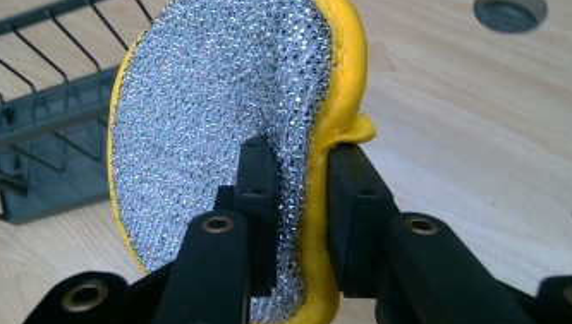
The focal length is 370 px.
Input: Depth to the surface at (471,90), please. Use centimetres. Format: JSON
Output: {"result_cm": 26.6}
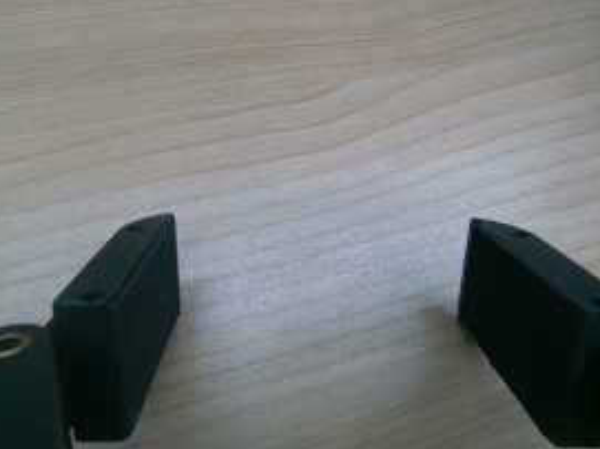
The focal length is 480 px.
Input: Depth to the surface at (490,374), please. Use centimetres. Format: JSON
Output: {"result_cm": 10.7}
